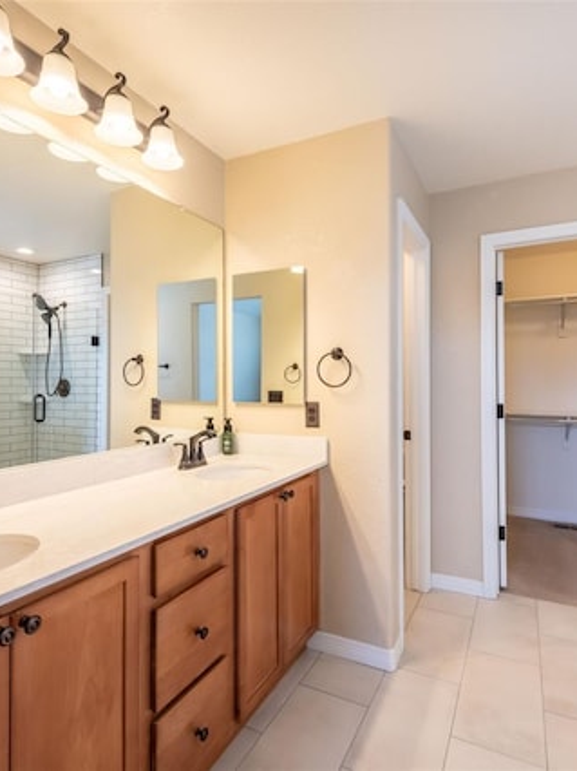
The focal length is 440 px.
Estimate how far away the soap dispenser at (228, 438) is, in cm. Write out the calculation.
Edges: (227, 417), (228, 455)
True size ~ 19.3 cm
Size in the image = sqrt((228 - 227)**2 + (455 - 417)**2) = 38 px
Depth = focal length * true size / size in the image = 440 * 19.3 / 38 = 223.5 cm
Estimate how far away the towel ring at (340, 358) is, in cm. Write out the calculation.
Edges: (335, 346), (334, 388)
True size ~ 19.4 cm
Size in the image = sqrt((335 - 334)**2 + (388 - 346)**2) = 42 px
Depth = focal length * true size / size in the image = 440 * 19.4 / 42 = 203.2 cm
